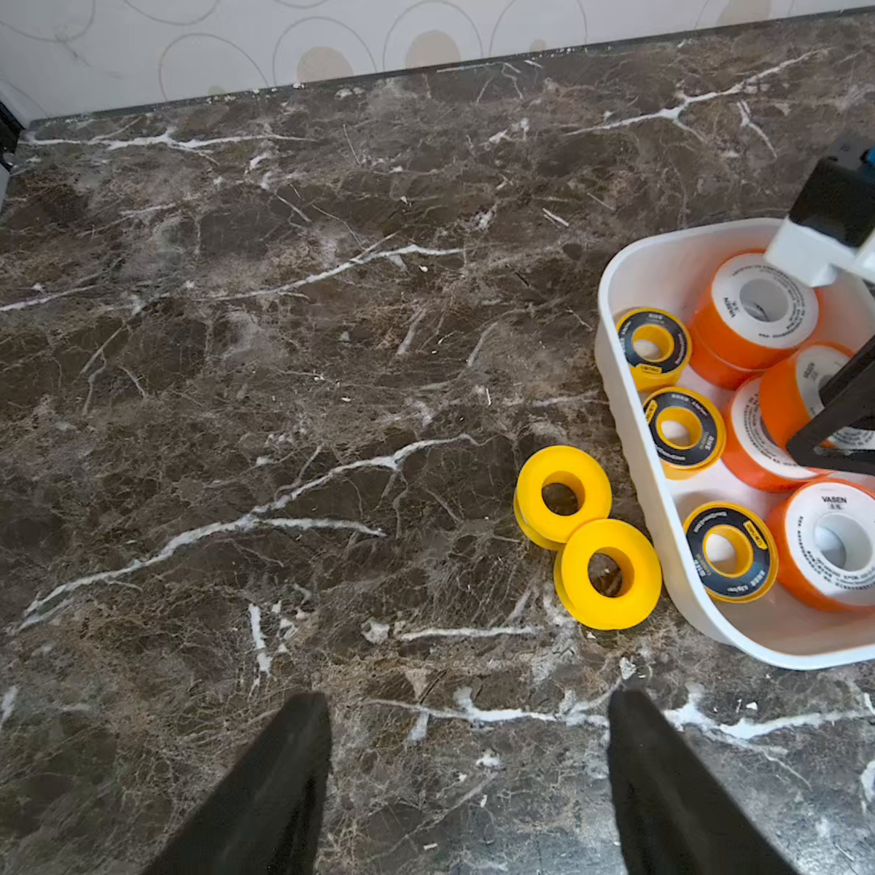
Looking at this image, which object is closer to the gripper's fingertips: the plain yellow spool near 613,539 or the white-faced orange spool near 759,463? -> The plain yellow spool
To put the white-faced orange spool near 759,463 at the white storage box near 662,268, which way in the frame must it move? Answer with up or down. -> Up
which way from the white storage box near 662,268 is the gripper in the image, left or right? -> Left
